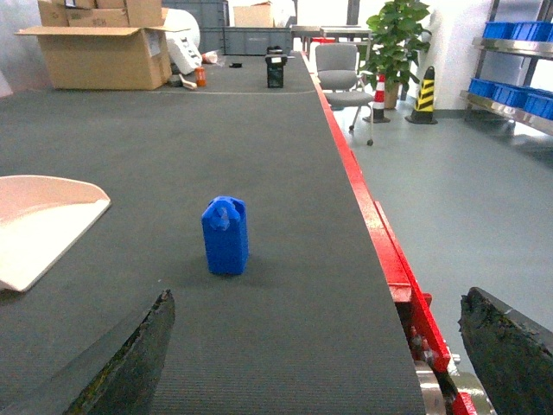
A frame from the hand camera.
1. hey which is further back, point (81, 160) or point (102, 360)
point (81, 160)
2. From the camera, how far is point (118, 28)? In cm, please. Number only.
143.8
3. Camera distance of point (438, 356)? In cm, please. Number only.
35.6
4. How far is point (161, 238) from me, looking through this camera? In cm, please. Number only.
52.5
5. From the camera, how far is point (292, 275)? In cm, please. Number only.
44.8
6. Point (483, 376) — depth? In cm, please. Number only.
8.8
